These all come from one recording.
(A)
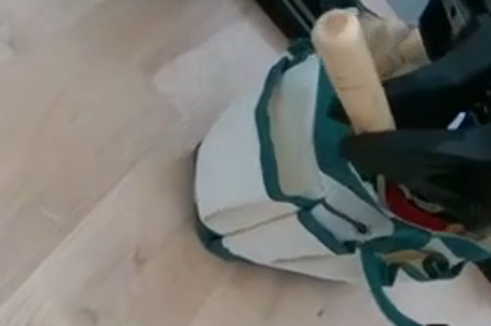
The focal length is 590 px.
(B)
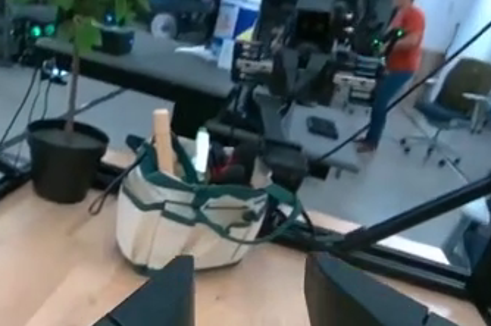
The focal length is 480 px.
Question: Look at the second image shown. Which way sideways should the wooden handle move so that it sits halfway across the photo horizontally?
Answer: right

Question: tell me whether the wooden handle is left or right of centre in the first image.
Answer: right

